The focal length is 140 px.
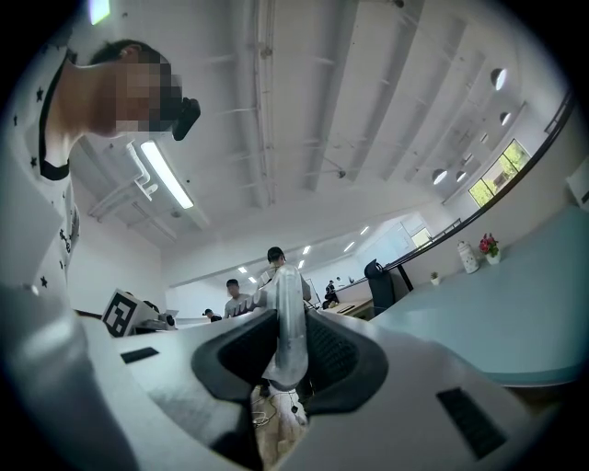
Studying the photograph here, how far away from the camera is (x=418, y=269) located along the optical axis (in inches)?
34.58

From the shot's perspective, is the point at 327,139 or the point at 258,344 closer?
the point at 258,344

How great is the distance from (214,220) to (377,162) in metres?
4.634

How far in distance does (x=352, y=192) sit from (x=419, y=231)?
3.044 metres

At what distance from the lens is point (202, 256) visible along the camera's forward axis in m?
2.539

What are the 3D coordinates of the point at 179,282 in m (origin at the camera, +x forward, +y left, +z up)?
(2.280, 2.319, -0.864)

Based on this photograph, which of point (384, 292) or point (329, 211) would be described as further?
point (329, 211)

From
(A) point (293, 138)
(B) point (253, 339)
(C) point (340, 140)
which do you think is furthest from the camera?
(C) point (340, 140)

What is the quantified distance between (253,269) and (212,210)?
9.210 feet

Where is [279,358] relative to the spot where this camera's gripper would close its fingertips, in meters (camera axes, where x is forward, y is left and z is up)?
(-0.020, 0.004, -0.037)

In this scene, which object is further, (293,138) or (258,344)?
(293,138)

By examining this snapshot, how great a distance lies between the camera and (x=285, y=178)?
9.543 feet

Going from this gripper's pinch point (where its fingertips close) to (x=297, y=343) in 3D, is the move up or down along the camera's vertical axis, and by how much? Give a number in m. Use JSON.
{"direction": "down", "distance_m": 0.024}

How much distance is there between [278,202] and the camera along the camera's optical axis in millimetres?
3231

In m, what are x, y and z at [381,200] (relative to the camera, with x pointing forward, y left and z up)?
(3.598, -2.571, 1.188)

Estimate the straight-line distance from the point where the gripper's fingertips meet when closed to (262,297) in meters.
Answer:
0.025

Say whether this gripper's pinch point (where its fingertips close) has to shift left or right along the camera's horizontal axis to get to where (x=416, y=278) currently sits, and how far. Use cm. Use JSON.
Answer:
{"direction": "right", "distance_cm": 101.8}

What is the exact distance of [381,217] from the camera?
11.298 ft

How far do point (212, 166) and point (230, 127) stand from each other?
0.711 meters

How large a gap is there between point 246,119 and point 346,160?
257.1 cm

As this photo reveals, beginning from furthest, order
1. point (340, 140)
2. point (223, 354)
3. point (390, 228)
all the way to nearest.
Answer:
point (390, 228) → point (340, 140) → point (223, 354)

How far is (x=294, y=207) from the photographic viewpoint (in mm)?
3206

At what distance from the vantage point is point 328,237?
301.5 centimetres

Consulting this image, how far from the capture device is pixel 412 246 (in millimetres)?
4156

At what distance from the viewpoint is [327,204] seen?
332.8 cm

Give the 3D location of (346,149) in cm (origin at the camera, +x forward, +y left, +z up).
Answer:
(277.7, -122.2, 212.3)

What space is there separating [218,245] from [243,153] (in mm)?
1838
